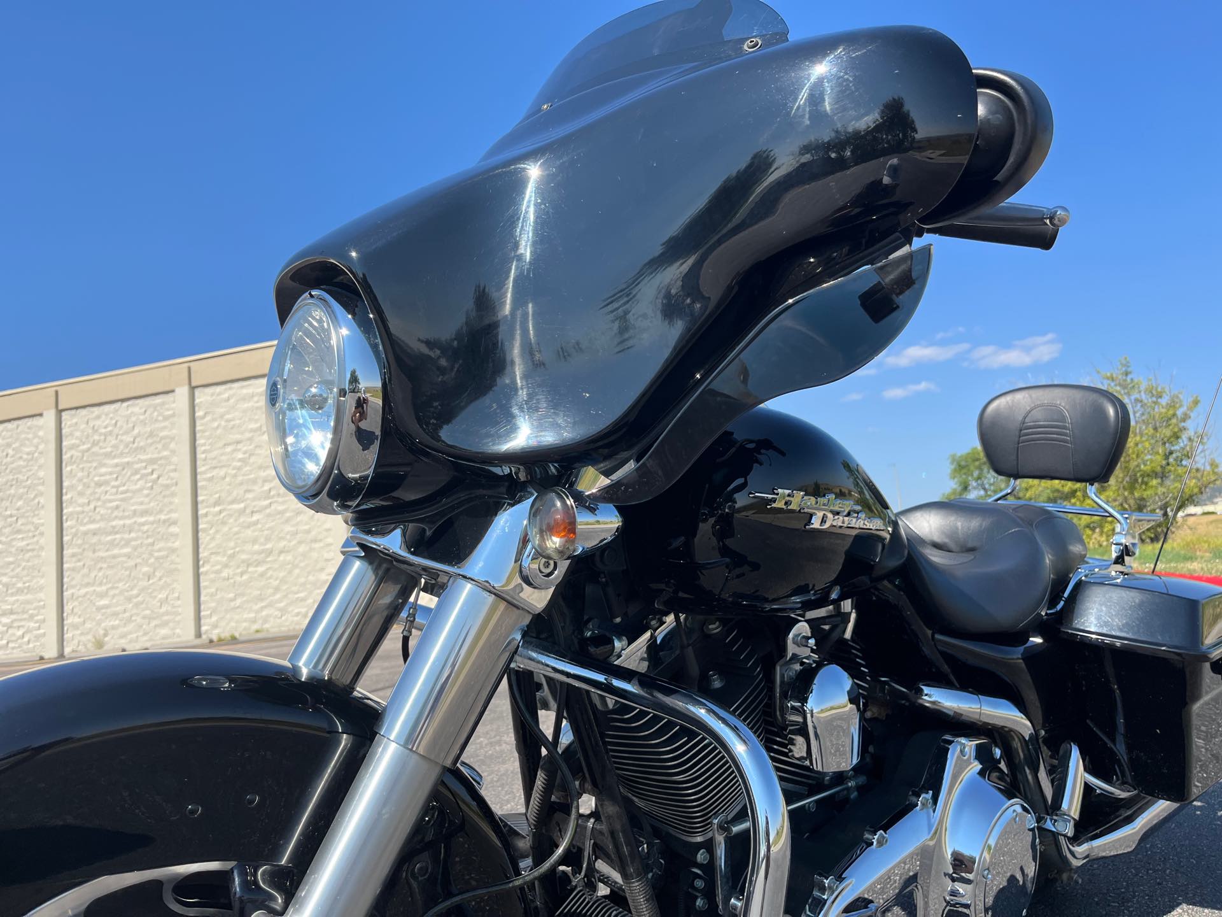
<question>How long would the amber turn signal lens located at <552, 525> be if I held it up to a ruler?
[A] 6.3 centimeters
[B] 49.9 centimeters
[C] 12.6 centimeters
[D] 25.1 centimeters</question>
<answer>[A]</answer>
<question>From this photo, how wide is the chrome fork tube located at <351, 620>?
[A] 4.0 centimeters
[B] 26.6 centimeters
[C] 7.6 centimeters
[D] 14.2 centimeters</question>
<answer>[C]</answer>
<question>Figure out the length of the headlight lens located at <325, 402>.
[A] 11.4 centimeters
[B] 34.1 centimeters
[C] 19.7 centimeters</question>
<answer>[C]</answer>
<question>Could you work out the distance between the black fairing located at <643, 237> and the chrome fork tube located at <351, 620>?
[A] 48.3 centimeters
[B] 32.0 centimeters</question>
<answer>[A]</answer>
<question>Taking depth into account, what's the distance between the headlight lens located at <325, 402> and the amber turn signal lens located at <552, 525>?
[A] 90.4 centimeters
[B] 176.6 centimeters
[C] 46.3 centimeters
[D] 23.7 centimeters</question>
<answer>[D]</answer>
